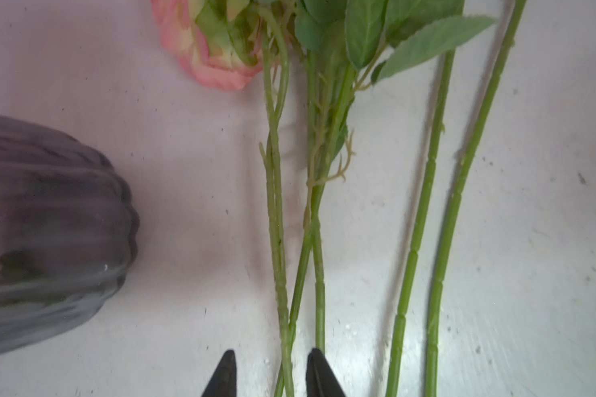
Input: Which side of the photo is the dark vase @ column 10, row 217 not on, left or right?
Output: Right
Input: To shove the dark vase @ column 10, row 217 toward the middle of the image, which side of it do you press on, right or left?
Output: Left
